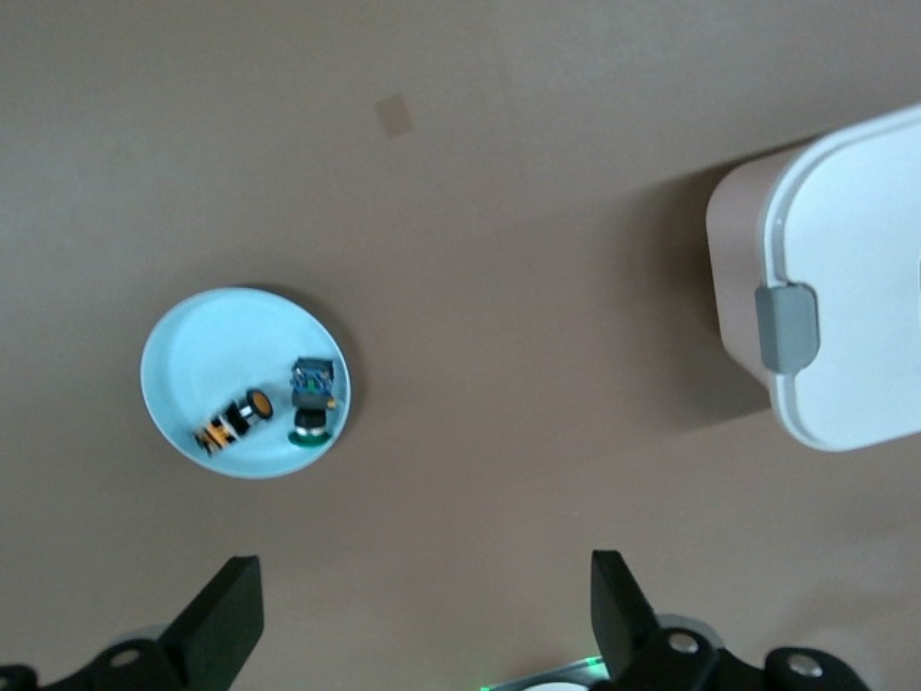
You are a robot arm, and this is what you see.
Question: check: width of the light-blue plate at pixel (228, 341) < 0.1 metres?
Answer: no

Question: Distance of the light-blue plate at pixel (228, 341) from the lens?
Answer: 509 millimetres

